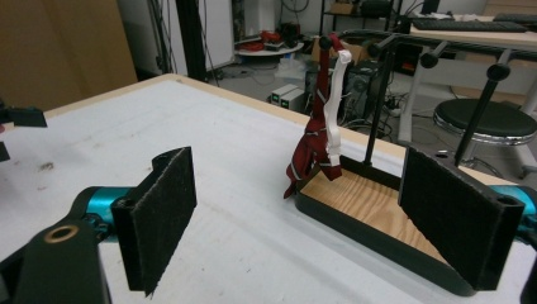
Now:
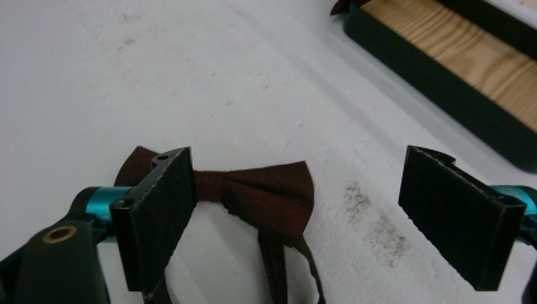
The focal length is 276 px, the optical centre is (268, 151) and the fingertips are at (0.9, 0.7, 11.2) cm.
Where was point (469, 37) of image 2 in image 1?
[383, 195]
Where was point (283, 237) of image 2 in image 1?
out of view
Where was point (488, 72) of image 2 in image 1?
[405, 219]
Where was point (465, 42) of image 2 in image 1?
[382, 199]
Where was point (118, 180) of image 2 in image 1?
out of view
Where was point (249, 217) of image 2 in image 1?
out of view
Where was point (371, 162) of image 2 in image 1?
out of view
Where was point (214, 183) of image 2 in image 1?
out of view
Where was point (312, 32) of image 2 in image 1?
[273, 213]
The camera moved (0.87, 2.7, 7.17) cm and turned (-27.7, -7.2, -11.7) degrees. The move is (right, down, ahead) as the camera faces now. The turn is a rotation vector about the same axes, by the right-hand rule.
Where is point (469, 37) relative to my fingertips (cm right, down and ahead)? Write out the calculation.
Match in image 1: (383, 195)
Lens distortion: small
Without the rotation = (383, 195) rotated by (27.7, 7.2, 11.7) degrees = (431, 86)
Parallax in y = 86 - 37 = 49 px
Pixels from centre = 86 - 151 = -65 px
Depth = (focal length × move down - pixels from centre × move ahead) / parallax = (276 × 2.7 - (-65) × 7.17) / 49 = (745.2 - (-466.05)) / 49 = 1211.25 / 49 = 24.7 cm
Right of the camera = (x - centre x) × depth / focal length = (469 - 268) × 24.7 / 276 = 18.0 cm
Down from the camera = (y - centre y) × depth / focal length = (37 - 151) × 24.7 / 276 = -10.2 cm
From the fingertips = (right, down, depth) - fingertips = (18.0, -10.2, 24.7) - (0.9, 0.7, 11.2) = (17.1, -10.9, 13.5) cm
Between the fingers? no
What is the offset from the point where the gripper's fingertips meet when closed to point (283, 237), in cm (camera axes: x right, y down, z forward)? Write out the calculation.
Match in image 1: out of view, so can't triangulate
Depth by eye ≈ 14.2 cm
Right of the camera = (x - centre x) × depth / focal length = (283 - 268) × 14.2 / 276 = 0.8 cm
Down from the camera = (y - centre y) × depth / focal length = (237 - 151) × 14.2 / 276 = 4.4 cm
From the fingertips = (right, down, depth) - fingertips = (0.8, 4.4, 14.2) - (0.9, 0.7, 11.2) = (-0.1, 3.7, 3.0) cm
Between the fingers? no
